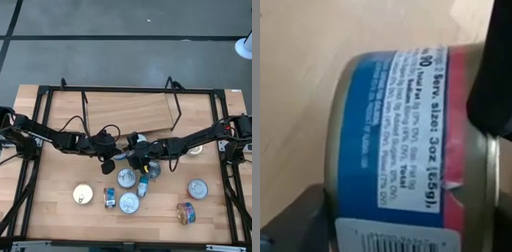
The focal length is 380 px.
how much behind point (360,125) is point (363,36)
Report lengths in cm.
9.0
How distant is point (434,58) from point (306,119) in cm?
7.2
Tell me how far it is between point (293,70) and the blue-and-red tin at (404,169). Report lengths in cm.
8.6
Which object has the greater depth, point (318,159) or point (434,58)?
point (318,159)
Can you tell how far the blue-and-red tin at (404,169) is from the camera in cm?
9.2
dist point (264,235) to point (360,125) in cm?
3.8
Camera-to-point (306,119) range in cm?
15.8
